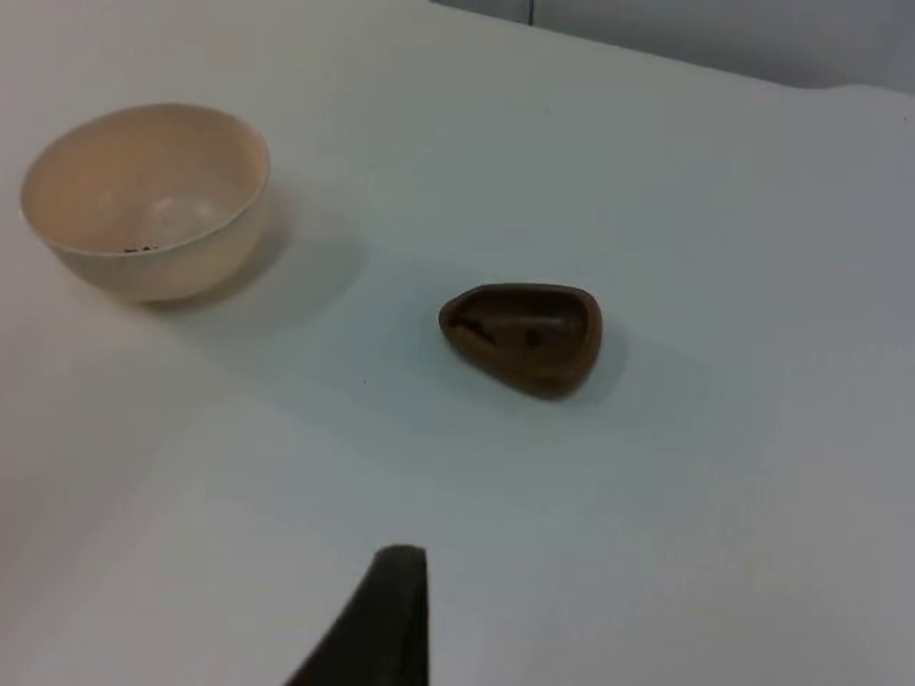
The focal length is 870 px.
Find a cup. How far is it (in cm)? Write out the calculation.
Location: (522, 365)
Edge pixels: (448, 340), (601, 340)
Size in pixels = 601 - 448 = 153 px
Actual size: about 8.8 cm
Distance = focal length * actual size / size in pixels = 870 * 8.8 / 153 = 50.0 cm
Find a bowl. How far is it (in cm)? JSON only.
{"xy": [145, 227], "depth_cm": 59.0}
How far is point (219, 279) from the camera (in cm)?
52.9
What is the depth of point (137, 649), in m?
0.40
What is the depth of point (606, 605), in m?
0.41
